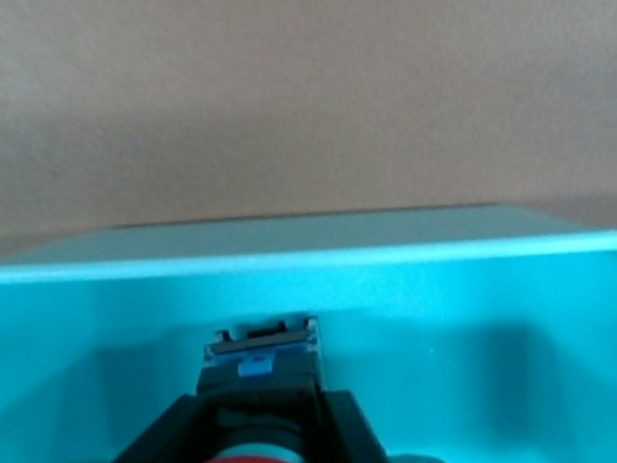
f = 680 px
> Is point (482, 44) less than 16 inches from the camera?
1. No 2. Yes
2. Yes
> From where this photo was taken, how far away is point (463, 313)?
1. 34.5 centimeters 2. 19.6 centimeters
2. 19.6 centimeters
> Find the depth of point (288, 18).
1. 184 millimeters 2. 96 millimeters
1. 184 millimeters
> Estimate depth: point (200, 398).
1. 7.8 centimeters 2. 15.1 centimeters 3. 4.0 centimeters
2. 15.1 centimeters
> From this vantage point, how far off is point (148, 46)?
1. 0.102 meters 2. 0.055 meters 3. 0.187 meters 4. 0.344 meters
3. 0.187 meters
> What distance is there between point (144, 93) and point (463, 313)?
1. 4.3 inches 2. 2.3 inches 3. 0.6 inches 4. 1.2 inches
1. 4.3 inches
